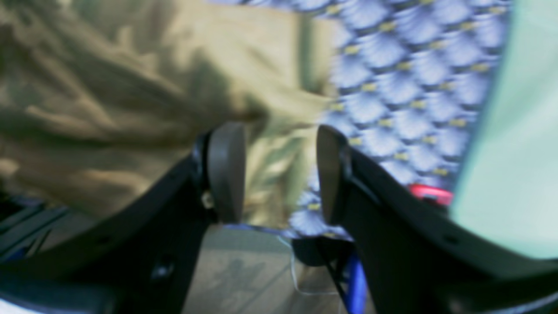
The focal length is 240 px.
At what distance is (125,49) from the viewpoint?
14.0 centimetres

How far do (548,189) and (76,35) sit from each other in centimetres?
37.5

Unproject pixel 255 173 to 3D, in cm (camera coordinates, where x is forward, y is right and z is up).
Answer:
(16.6, -1.7, -1.1)

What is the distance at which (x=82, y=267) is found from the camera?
0.151ft

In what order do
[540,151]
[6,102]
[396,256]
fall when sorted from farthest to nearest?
1. [540,151]
2. [6,102]
3. [396,256]

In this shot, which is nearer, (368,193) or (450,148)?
(368,193)

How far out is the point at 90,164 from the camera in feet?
0.50

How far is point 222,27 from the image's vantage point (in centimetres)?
14.4

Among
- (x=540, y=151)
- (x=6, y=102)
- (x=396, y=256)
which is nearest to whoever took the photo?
(x=396, y=256)

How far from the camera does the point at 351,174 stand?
0.08 metres

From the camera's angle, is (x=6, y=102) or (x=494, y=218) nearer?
(x=6, y=102)

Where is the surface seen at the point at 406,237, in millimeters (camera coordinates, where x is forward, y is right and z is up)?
(61, 33, -21)

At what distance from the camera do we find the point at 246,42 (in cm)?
14.8

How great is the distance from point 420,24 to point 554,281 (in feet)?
0.56

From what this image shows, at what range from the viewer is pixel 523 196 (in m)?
0.20

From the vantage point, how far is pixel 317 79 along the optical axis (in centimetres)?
16.2

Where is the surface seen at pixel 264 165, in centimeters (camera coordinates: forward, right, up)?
(16.6, -1.1, -0.5)

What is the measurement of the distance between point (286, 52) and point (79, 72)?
0.411 feet

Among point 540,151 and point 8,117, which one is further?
point 540,151

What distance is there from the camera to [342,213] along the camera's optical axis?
90mm

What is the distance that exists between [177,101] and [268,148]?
0.06 meters

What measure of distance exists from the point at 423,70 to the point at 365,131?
58 millimetres
